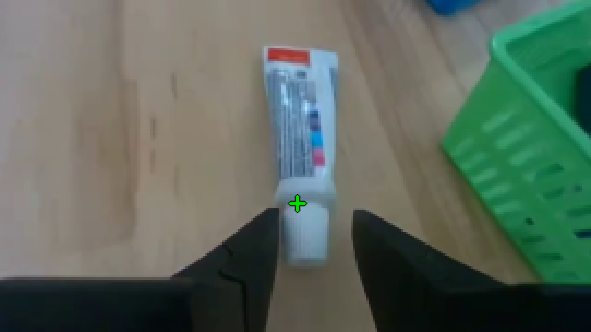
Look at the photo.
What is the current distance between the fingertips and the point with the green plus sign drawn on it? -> 1.3 cm
